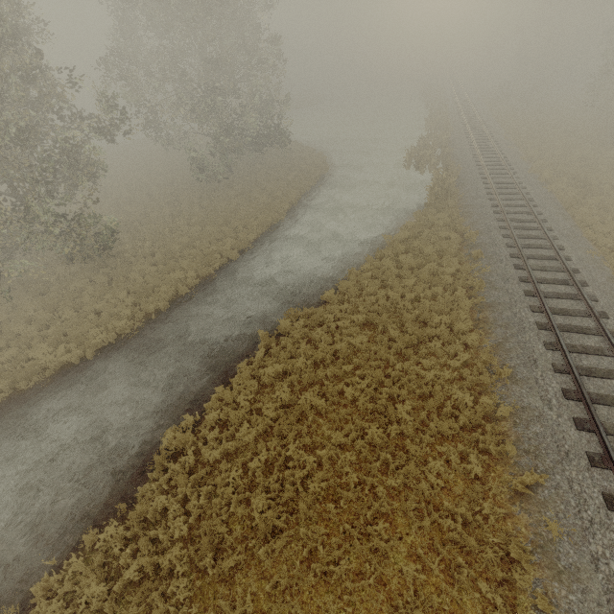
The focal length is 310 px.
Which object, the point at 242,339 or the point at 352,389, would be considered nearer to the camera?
the point at 352,389

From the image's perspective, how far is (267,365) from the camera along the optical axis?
39.8 ft

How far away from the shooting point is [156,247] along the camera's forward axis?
68.7 ft

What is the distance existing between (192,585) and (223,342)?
8186mm

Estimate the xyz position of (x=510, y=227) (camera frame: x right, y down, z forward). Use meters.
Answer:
(11.02, -4.28, 16.59)

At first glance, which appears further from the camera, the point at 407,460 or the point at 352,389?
the point at 352,389

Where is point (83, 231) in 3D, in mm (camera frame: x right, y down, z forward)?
(-11392, -3846, 15680)

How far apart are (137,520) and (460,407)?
983cm

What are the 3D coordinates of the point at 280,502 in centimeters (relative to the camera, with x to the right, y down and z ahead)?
(-72, 530, 834)

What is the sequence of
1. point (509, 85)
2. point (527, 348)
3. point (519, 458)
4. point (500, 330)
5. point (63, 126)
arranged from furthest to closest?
1. point (509, 85)
2. point (63, 126)
3. point (500, 330)
4. point (527, 348)
5. point (519, 458)

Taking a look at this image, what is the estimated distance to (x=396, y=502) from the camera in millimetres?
8266

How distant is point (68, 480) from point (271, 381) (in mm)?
7008

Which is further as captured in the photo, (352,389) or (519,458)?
(352,389)

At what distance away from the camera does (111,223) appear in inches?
677

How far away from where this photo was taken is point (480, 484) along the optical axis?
8.38 meters

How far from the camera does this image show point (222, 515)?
27.7 feet

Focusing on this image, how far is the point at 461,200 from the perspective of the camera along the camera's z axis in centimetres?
2077

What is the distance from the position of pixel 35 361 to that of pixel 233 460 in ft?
34.1

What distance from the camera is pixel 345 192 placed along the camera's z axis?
25.7 meters

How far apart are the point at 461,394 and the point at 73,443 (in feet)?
43.6

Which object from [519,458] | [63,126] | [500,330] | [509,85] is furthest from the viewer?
[509,85]
